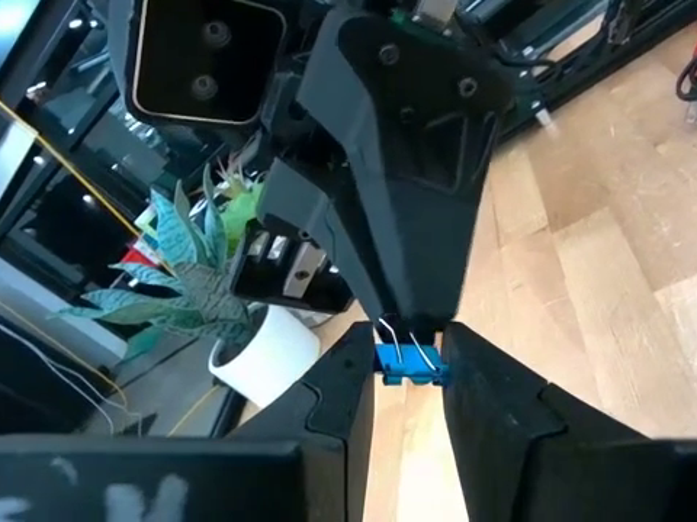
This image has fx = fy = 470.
In camera coordinates, the spot at (286, 212) has a depth of 7 inches.
Between the spot at (113, 341) and the spot at (16, 331), the one that comes first in depth is the spot at (16, 331).
The z-distance from the camera to the spot at (195, 409) is 112 inches.
Seen from the camera, the spot at (629, 126) lies at a depth of 16 inches.
The scene depth at the spot at (439, 222) is 5 inches.
The estimated distance from the spot at (286, 212) to the spot at (250, 196) is 14 inches.
The range from the camera to the spot at (250, 196) is 20 inches.
